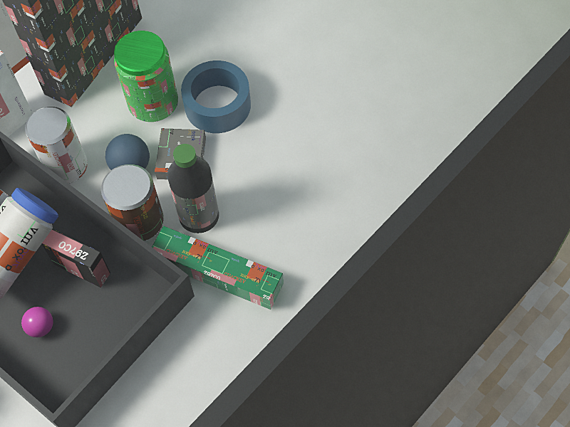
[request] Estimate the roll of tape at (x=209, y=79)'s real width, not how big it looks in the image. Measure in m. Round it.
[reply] about 0.1 m
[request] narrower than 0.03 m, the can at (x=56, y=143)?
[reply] no
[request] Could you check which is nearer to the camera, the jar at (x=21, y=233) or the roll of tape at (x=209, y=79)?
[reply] the jar
